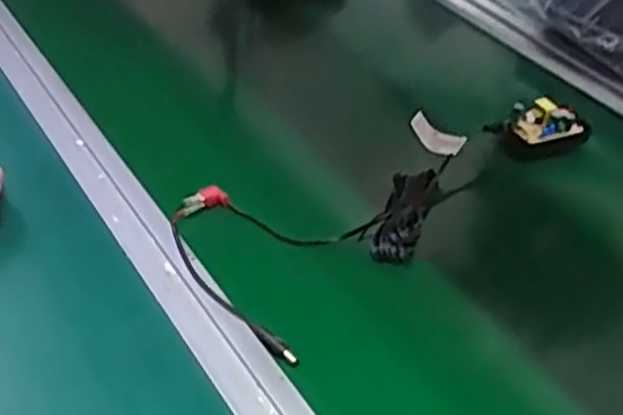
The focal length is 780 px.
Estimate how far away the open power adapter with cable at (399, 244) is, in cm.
57.9
